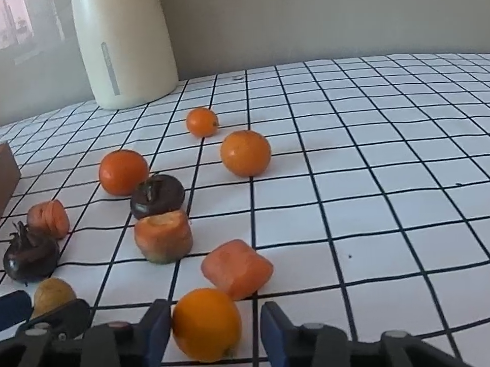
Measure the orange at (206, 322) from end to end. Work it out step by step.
Physical size ≈ 3.1 cm
Edges: (180, 349), (230, 299)
Size in pixels = sqrt((230 - 180)^2 + (349 - 299)^2) = 71 px
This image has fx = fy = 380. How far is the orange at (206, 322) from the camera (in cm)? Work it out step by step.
Depth = focal length * physical size / size in pixels = 380 * 3.1 / 71 = 16.6 cm
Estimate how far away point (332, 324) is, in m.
0.17
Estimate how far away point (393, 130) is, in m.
0.32
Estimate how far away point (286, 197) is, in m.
0.27
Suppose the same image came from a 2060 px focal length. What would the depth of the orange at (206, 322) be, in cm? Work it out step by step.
Depth = focal length * physical size / size in pixels = 2060 * 3.1 / 71 = 89.9 cm
